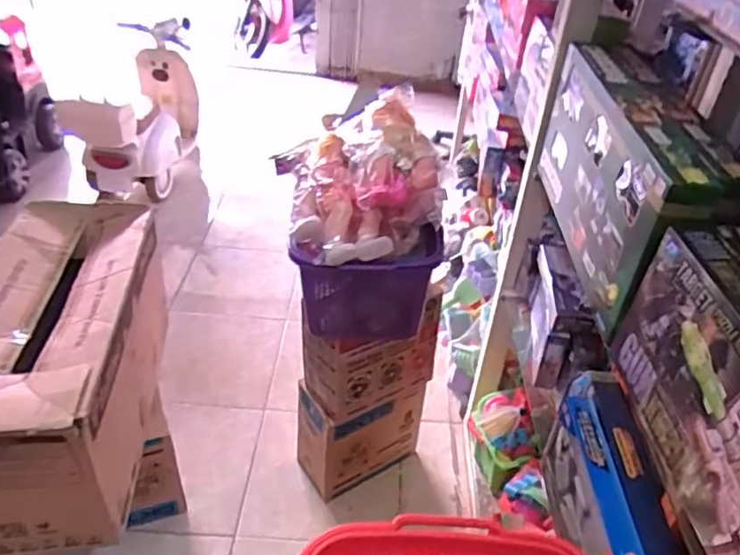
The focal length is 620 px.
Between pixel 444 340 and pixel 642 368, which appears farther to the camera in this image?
pixel 444 340

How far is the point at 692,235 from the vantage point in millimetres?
667

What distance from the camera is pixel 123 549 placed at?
1354 mm

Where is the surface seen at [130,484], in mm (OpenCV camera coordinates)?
(-449, 389, 1185)

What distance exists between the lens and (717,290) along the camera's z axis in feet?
1.951

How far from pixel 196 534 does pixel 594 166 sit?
120.6 centimetres

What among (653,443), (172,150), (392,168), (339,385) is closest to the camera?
(653,443)

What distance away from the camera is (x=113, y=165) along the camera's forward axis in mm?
2391

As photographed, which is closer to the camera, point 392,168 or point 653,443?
point 653,443

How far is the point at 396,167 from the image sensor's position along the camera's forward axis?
995mm

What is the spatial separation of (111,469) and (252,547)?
0.495 metres

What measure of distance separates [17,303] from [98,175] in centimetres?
143.6

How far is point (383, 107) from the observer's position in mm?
1133

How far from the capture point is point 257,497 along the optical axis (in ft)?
5.042

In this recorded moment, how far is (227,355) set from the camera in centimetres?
186.2

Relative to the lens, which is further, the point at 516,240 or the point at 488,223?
the point at 488,223

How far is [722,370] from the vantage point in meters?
0.578

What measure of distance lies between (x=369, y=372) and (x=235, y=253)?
4.959ft

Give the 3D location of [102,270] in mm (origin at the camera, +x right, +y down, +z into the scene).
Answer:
(-534, -14, 1260)

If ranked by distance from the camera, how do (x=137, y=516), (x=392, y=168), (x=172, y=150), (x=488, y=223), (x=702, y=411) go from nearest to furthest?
(x=702, y=411), (x=392, y=168), (x=137, y=516), (x=488, y=223), (x=172, y=150)

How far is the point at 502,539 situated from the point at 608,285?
0.377 metres

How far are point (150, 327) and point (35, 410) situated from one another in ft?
1.431

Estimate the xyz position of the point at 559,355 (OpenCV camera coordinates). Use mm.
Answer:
(344, 141, 1101)
